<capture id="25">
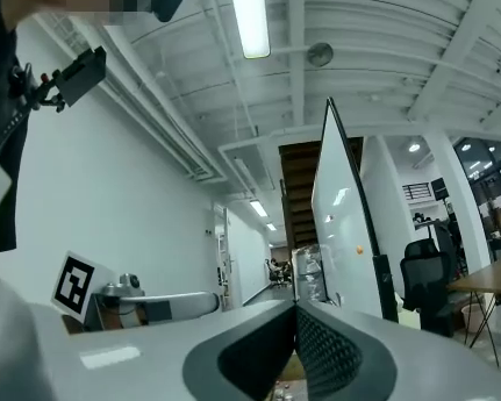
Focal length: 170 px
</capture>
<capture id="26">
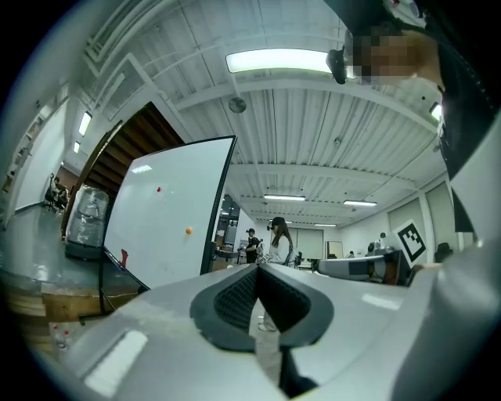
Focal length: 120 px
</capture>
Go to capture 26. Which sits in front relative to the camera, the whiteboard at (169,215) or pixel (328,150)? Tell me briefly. The whiteboard at (169,215) sits closer.
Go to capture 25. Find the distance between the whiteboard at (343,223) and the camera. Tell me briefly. Around 0.63 m.
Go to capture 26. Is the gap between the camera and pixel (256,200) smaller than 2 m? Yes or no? No
